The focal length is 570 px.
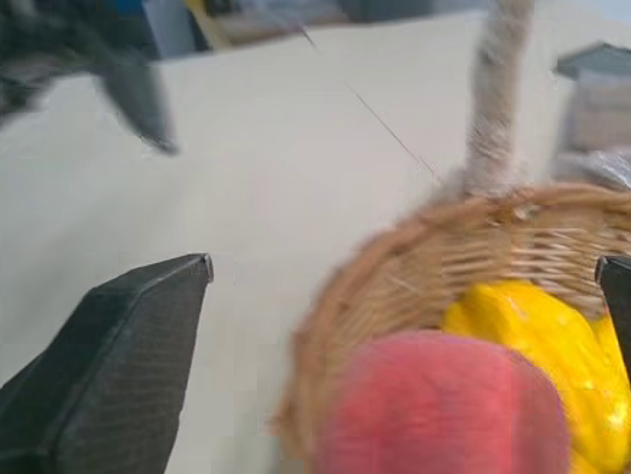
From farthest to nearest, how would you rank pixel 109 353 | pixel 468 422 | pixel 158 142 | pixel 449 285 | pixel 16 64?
pixel 449 285 > pixel 16 64 > pixel 158 142 > pixel 468 422 > pixel 109 353

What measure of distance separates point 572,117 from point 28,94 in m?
0.458

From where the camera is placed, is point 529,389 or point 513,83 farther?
point 513,83

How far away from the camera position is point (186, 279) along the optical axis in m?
0.095

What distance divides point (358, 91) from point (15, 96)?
417 millimetres

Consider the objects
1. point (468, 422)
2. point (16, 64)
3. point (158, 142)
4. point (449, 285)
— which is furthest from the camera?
point (449, 285)

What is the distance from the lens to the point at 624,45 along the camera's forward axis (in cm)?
64.6

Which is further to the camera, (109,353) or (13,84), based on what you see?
(13,84)

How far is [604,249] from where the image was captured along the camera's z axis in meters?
0.248

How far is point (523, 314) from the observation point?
0.754 ft

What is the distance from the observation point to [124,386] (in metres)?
0.070

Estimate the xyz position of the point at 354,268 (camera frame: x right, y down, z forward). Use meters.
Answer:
(0.015, 0.012, 0.217)

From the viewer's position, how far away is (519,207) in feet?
0.784

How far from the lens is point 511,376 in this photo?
0.138m

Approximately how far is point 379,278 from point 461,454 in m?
0.103

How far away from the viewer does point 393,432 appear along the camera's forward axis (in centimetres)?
13.4

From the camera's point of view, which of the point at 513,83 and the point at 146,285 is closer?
the point at 146,285

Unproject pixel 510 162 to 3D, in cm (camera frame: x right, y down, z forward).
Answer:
(7.9, -3.0, 22.6)

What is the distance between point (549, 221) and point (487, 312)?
0.050 m

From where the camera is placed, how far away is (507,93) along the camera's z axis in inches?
8.02

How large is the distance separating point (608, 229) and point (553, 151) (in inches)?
9.41

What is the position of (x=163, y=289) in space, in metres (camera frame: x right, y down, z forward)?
(-0.022, 0.008, 0.084)

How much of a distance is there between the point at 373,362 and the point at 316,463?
0.100ft
